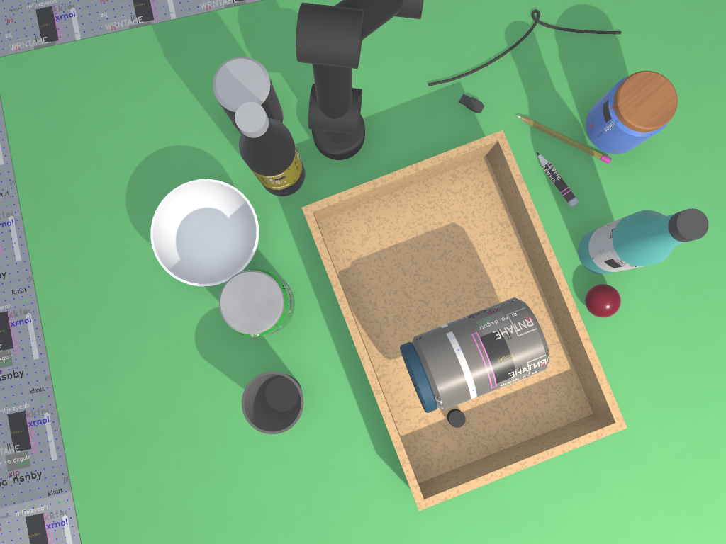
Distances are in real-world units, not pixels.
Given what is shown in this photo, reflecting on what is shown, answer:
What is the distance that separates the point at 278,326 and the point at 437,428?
244mm

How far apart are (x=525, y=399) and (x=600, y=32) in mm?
498

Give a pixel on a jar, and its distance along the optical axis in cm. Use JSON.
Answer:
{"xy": [632, 112], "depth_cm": 72.8}

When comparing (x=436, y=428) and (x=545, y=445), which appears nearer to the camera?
(x=545, y=445)

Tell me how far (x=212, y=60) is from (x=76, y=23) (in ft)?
3.178

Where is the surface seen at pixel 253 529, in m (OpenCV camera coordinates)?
(-0.139, 0.326, 0.793)

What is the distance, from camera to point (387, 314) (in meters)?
0.811

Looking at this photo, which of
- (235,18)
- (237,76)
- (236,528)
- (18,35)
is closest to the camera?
(237,76)

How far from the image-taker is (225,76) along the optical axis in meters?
0.714

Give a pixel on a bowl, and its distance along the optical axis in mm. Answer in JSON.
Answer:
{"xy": [204, 232], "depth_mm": 819}

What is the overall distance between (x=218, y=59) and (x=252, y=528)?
0.615 m

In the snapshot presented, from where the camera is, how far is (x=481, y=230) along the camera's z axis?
0.819 m

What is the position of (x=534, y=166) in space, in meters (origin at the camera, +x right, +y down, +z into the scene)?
(0.226, -0.139, 0.829)

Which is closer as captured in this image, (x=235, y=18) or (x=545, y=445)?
(x=545, y=445)

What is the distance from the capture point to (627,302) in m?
0.814

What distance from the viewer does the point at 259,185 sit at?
2.717 ft

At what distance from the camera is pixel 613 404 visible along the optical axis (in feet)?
2.394

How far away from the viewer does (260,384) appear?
76.3 cm

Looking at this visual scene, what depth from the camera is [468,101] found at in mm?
829
